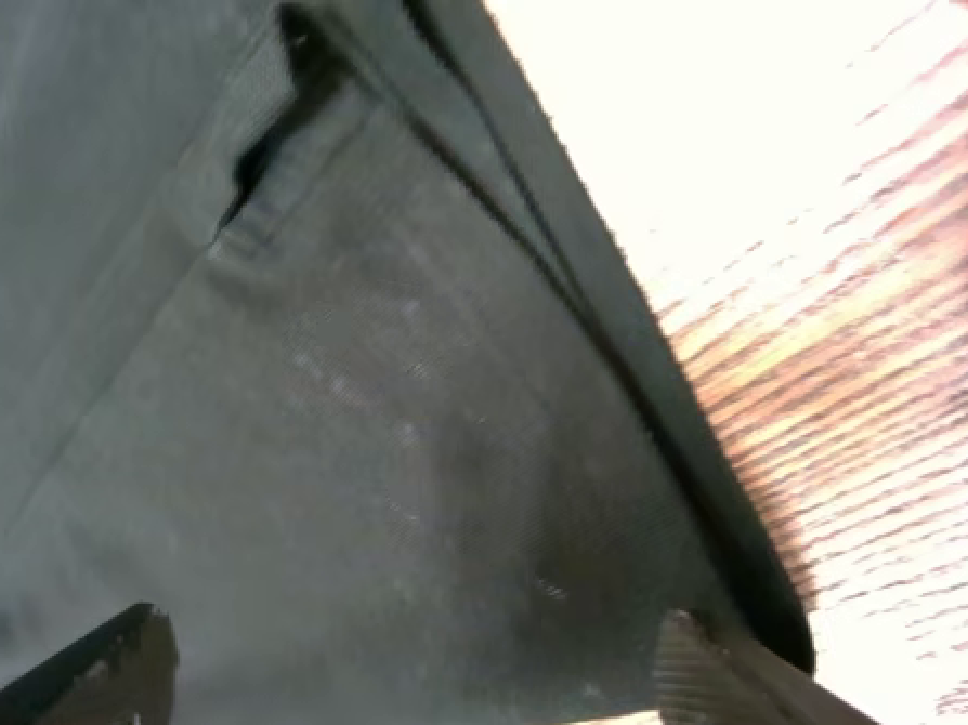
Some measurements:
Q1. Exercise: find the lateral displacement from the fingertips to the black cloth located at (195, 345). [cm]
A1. 5.6 centimeters to the left to line up with the black cloth located at (195, 345).

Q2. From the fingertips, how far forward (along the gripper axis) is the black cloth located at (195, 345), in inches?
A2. Approx. 3.7 inches.

